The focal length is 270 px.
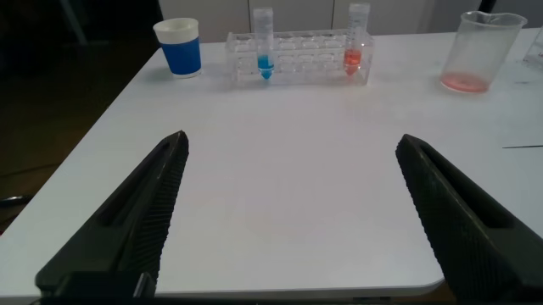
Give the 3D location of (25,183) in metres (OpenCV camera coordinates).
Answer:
(-1.256, 0.166, 1.416)

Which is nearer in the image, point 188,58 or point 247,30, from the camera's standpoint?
point 188,58

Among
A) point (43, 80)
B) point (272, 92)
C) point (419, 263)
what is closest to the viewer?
point (419, 263)

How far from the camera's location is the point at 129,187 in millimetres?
83

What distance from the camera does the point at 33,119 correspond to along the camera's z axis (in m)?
1.895

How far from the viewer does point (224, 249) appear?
0.245 meters

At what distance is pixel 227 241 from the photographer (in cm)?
25.1

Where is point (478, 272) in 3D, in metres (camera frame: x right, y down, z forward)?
(0.054, 0.031, 0.070)

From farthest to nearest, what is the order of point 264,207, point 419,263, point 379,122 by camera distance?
point 379,122, point 264,207, point 419,263

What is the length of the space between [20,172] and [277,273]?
1845 millimetres

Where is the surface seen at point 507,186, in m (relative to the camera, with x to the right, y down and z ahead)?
(0.253, 0.037, 0.286)

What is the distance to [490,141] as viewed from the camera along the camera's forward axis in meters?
0.342

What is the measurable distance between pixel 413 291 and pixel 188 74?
18.67 inches

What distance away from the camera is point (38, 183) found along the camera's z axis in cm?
141.0

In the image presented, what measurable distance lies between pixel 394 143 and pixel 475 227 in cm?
29.8

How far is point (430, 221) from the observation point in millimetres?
91

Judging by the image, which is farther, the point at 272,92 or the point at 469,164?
the point at 272,92

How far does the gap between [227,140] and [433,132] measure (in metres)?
0.273

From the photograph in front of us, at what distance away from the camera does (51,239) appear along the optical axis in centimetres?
26.4

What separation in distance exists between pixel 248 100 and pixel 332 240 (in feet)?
0.894

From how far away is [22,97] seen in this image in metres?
2.154

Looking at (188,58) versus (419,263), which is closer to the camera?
(419,263)

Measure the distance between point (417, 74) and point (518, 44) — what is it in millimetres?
285
